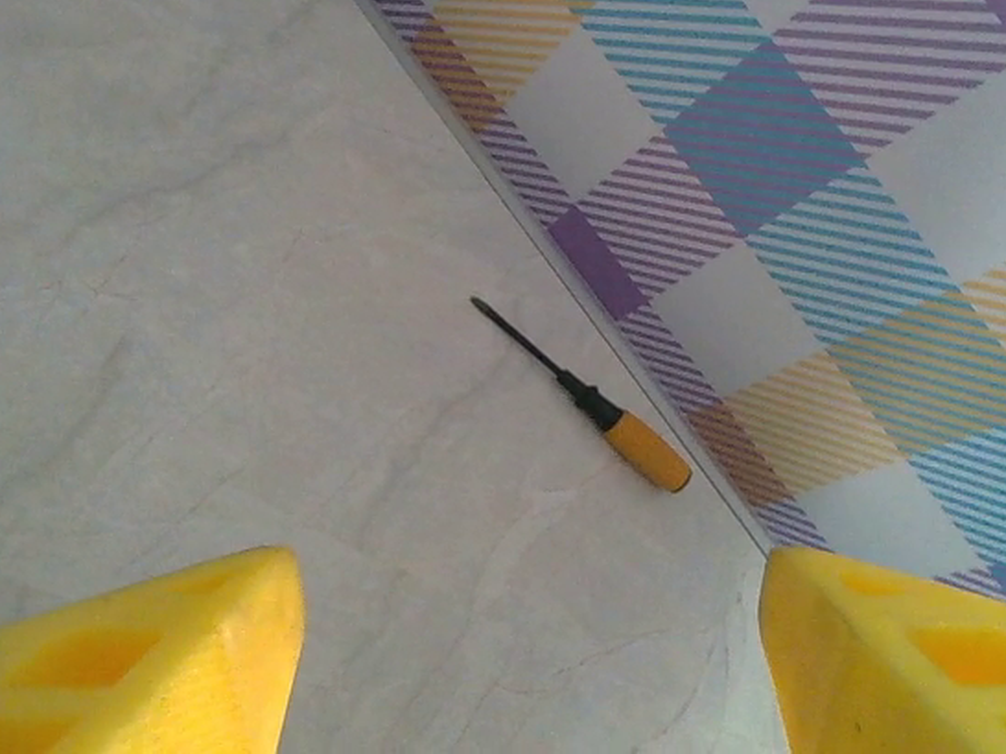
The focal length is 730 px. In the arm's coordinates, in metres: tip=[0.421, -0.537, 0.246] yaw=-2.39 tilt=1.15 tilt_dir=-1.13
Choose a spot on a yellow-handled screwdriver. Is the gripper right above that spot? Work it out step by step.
Yellow-handled screwdriver: at (619, 423)
Spot straight below the gripper: (154, 720)
Gap right in the picture ~ 0.202 m
Gap up in the picture ~ 0.156 m
Picture right, in the arm's axes = (cos(yaw), sin(yaw)) = (cos(-2.39), sin(-2.39)) = (-0.731, -0.683)
Picture up, in the arm's axes = (-sin(yaw), cos(yaw)) = (0.683, -0.731)
Move = gap right * picture right + gap up * picture up = 0.202 * (-0.731, -0.683) + 0.156 * (0.683, -0.731) = (-0.041, -0.252) m
New position = tip + move = (0.421, -0.537) + (-0.041, -0.252) = (0.380, -0.789) m
Distance to move = sqrt((-0.041)**2 + (-0.252)**2) = 0.255 m
Lined up (within 0.02 m)? 0.255 >= 0.02, so no
